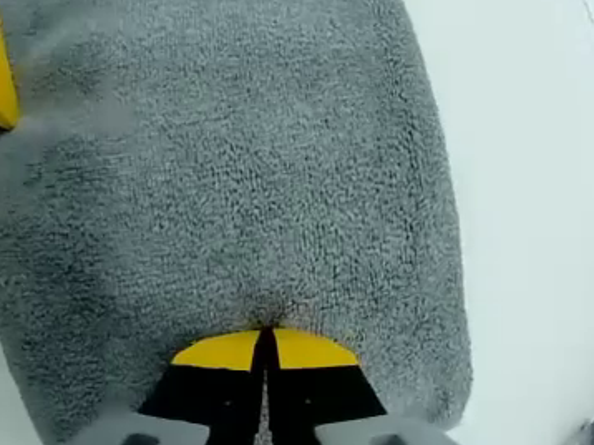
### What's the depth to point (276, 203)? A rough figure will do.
109 mm.

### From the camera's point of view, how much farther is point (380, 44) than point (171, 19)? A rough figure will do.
25 mm.

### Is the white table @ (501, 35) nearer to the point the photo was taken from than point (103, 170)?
No.

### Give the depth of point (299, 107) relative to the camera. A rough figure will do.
109 mm.

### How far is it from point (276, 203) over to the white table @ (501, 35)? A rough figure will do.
182 mm.

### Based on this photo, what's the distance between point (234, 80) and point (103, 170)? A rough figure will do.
52 mm.

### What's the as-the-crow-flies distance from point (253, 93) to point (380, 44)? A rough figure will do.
63 mm.

